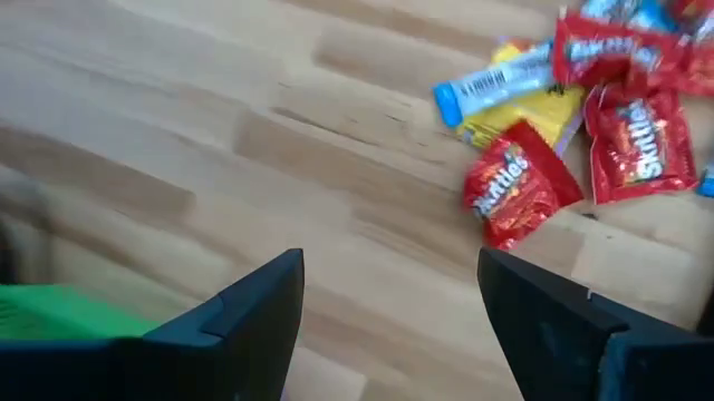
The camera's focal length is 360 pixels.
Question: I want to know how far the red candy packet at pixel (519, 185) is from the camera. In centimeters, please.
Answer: 26.1 cm.

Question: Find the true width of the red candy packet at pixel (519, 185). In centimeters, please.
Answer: 7.0 cm.

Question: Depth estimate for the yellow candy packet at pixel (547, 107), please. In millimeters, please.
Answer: 259 mm.

